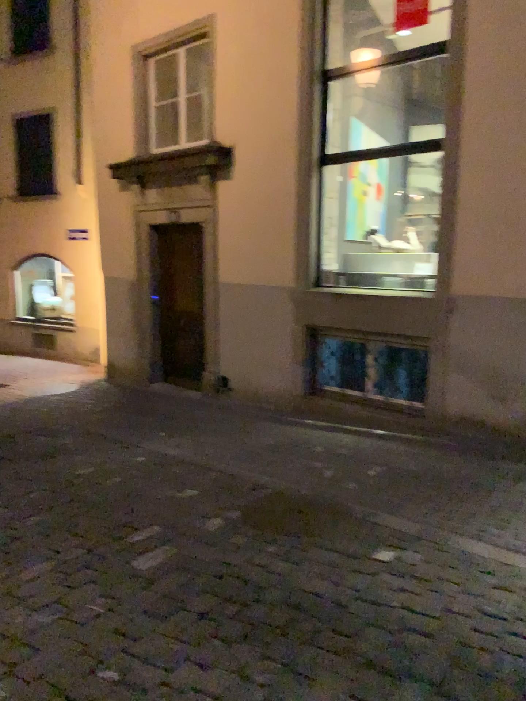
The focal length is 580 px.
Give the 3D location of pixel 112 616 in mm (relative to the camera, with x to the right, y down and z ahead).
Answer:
(-651, 1189, 2529)

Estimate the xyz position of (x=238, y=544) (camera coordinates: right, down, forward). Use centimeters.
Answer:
(-13, 113, 326)

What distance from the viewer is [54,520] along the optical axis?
144 inches

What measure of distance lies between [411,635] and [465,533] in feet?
3.81

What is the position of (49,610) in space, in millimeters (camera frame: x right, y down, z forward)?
(-944, 1190, 2582)

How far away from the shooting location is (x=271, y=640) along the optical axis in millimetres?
2318

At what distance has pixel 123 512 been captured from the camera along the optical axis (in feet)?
12.3

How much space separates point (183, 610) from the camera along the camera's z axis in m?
2.57

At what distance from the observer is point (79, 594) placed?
107 inches

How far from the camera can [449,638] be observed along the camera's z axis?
2.32 metres

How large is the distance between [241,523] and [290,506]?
41 centimetres

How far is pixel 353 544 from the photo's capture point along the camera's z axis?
3.23 metres

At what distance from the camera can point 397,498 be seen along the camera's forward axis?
3.91 meters

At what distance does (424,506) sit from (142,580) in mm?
1876

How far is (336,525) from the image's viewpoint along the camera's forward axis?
3504 millimetres
